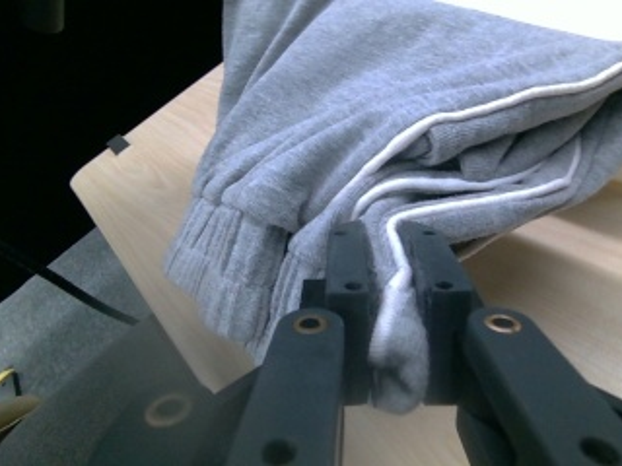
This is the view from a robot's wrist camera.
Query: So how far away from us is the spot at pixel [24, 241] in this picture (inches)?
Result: About 53.0 inches from the camera.
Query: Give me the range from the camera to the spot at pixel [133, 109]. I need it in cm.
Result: Roughly 122.6 centimetres.
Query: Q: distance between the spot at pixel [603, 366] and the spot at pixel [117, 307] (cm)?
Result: I'd say 143.7 centimetres.
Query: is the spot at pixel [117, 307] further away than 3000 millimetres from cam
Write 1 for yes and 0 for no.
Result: 0
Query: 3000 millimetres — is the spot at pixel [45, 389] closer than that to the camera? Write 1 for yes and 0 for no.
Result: 1
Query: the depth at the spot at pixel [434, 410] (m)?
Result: Roughly 0.194 metres.
